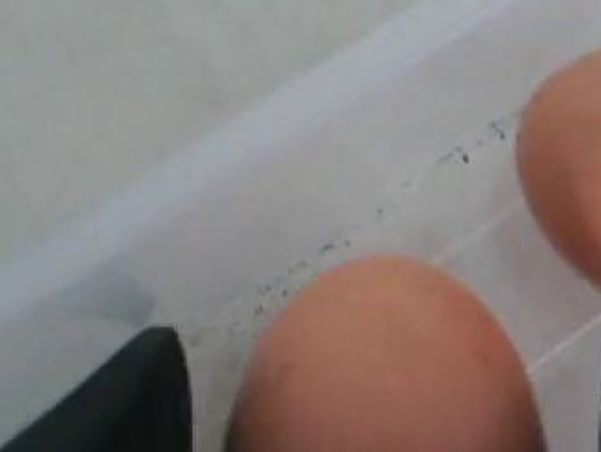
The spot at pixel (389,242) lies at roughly 15.5cm from the camera.
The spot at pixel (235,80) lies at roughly 16.6cm from the camera.
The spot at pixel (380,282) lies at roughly 11.7cm from the camera.
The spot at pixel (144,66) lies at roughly 16.9cm from the camera.
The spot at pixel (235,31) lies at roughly 16.9cm from the camera.
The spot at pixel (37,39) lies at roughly 17.2cm from the camera.
